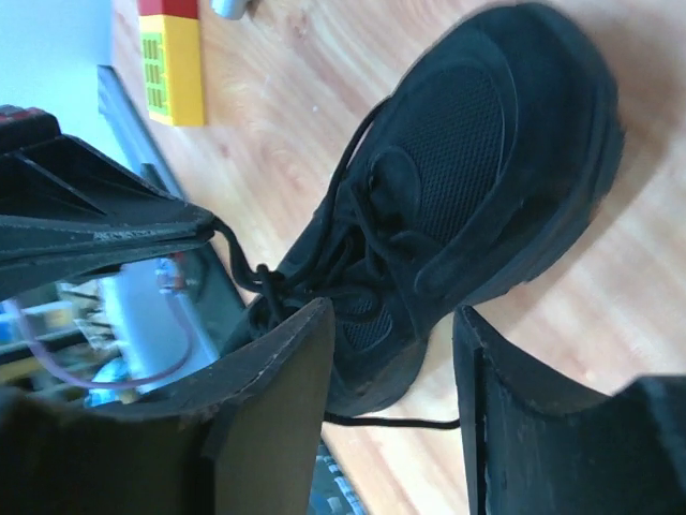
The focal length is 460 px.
Is the miss distance between the gripper's straight path and the shoe greater than 2 cm?
Answer: Yes.
What horizontal direction, left or right, takes the yellow block at (x=169, y=32) to the shoe in this picture?
Answer: Right.
Toward the yellow block at (x=169, y=32): does the shoe go closer to the camera or farther from the camera?
Answer: Farther.
Picture-wise, is the shoe up or down from the yellow block at (x=169, y=32)?
Answer: Down.
